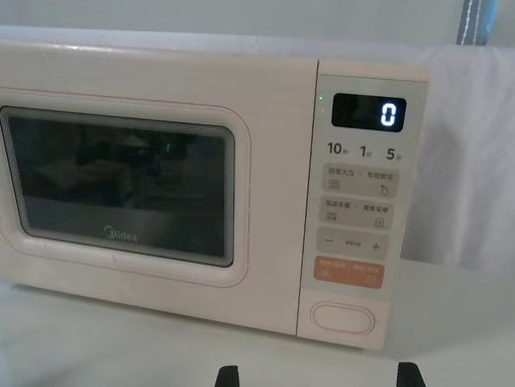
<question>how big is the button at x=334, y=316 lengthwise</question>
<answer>57 mm</answer>
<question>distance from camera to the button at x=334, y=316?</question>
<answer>361 mm</answer>
